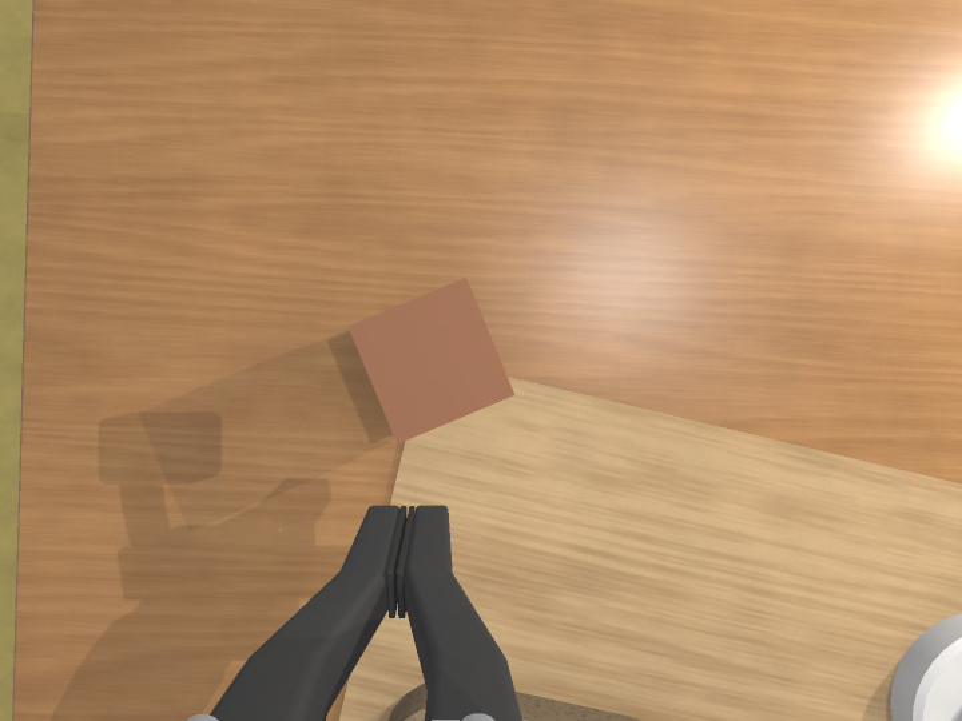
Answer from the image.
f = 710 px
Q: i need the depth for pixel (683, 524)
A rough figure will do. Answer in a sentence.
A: It's 347 millimeters away.
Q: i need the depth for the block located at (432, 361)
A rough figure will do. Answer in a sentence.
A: It's 289 millimeters away.
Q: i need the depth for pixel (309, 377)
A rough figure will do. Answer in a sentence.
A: It's 342 millimeters away.
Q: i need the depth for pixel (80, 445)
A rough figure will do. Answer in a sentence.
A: It's 340 millimeters away.
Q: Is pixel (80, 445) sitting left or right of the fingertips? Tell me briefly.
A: Left.
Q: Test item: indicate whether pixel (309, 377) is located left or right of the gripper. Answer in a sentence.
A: I'm going with left.
